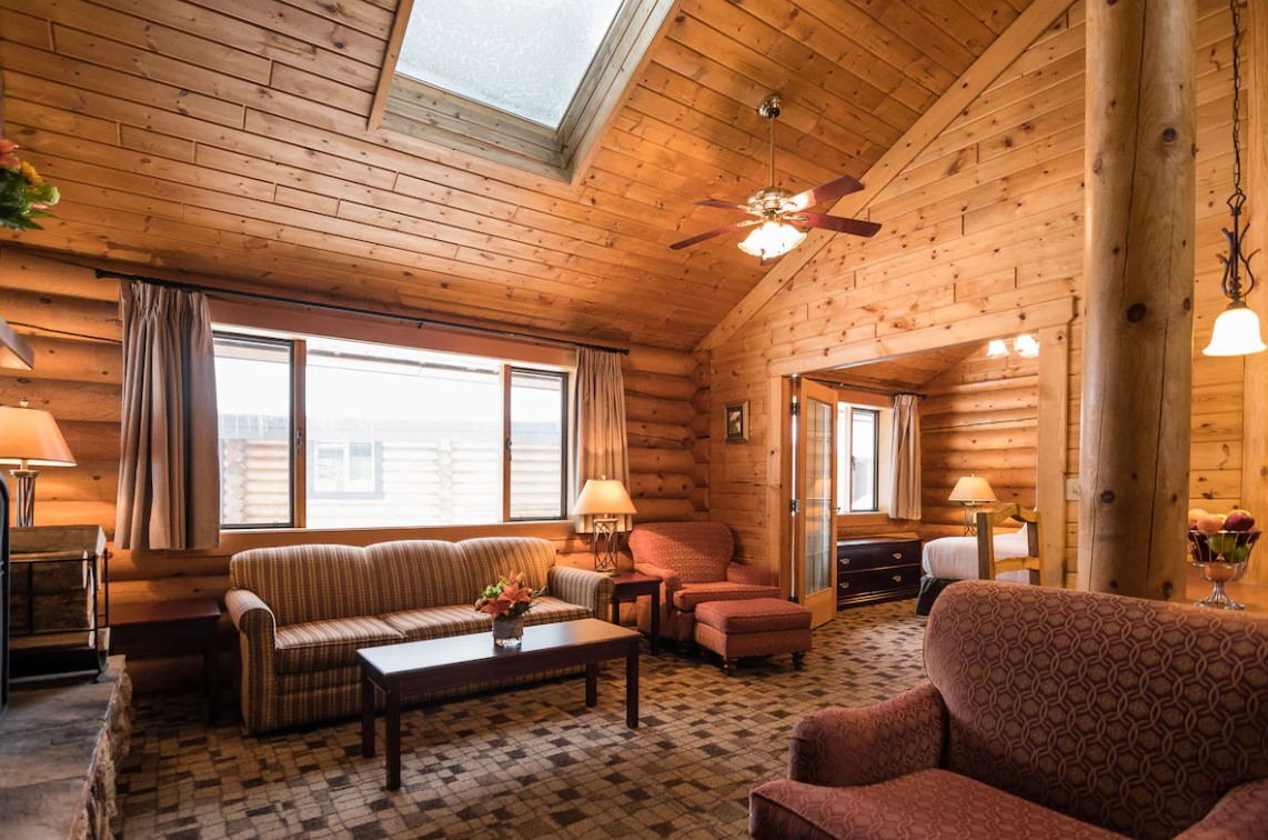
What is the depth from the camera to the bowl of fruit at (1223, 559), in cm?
226.0
